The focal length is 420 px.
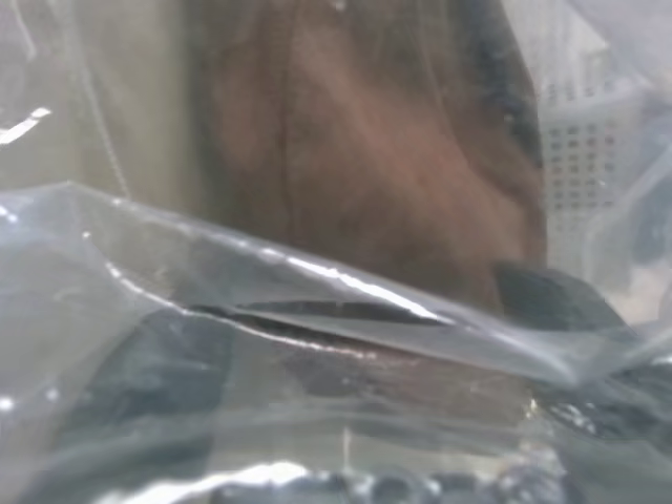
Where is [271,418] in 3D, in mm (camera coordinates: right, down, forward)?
(-18, 47, 117)

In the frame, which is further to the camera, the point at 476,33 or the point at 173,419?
the point at 476,33

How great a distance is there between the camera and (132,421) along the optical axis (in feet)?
0.366

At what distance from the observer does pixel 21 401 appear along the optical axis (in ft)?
0.378

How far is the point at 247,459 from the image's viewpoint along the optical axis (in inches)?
4.10

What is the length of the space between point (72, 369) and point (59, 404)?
12 mm

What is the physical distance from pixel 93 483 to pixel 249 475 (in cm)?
3.6

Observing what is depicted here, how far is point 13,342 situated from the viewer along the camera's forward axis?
12.4cm

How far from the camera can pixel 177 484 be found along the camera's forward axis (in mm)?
96

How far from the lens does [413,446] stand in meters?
0.114

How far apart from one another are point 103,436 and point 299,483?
54 mm

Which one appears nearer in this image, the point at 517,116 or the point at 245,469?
the point at 245,469

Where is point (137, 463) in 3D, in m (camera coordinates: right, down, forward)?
(-0.049, 0.052, 0.101)

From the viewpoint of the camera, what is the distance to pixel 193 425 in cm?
11.2

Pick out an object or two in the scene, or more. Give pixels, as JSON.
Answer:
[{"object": "brown cap", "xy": [366, 188]}]

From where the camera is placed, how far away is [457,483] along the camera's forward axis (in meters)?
0.106
